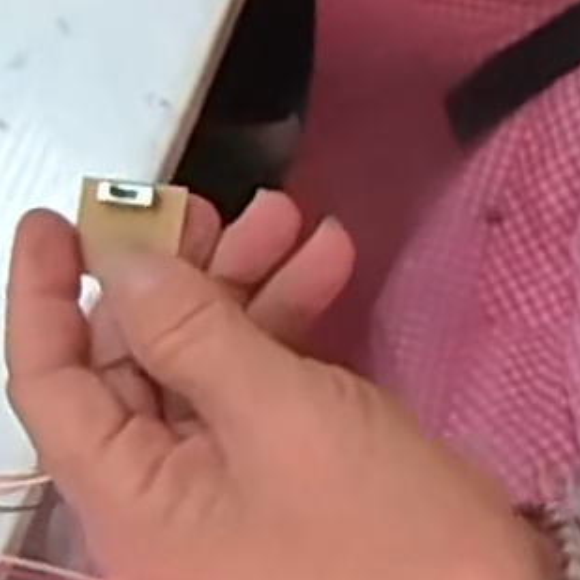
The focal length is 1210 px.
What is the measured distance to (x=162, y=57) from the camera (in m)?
0.326

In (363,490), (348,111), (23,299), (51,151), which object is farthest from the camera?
(348,111)

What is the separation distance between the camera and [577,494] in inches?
18.19

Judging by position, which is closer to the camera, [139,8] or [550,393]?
[139,8]

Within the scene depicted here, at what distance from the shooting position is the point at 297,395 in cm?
23.3

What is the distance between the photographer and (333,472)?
227mm

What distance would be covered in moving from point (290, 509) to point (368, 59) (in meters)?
0.402

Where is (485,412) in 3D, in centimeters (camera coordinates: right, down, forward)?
(7.9, 5.0, 50.2)

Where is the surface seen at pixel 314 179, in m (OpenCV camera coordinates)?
(0.012, -0.056, 0.615)

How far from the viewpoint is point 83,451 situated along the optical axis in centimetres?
23.6

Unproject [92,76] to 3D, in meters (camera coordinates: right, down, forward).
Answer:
(-0.053, -0.058, 0.323)

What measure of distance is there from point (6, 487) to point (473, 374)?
267mm

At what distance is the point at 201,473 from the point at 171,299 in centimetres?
3.7

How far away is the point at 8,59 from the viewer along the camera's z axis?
32.2 cm

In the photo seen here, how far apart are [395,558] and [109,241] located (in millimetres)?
93

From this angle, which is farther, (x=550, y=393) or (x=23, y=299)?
(x=550, y=393)

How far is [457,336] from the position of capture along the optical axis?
53.0 centimetres

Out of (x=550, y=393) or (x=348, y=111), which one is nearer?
(x=550, y=393)

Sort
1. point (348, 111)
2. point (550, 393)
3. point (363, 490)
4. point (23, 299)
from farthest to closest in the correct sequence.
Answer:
point (348, 111), point (550, 393), point (23, 299), point (363, 490)

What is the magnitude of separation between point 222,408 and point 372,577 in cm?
4.2

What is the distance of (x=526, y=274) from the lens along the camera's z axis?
21.30 inches

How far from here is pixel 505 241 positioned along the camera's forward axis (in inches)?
21.50

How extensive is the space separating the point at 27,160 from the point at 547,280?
0.288 meters
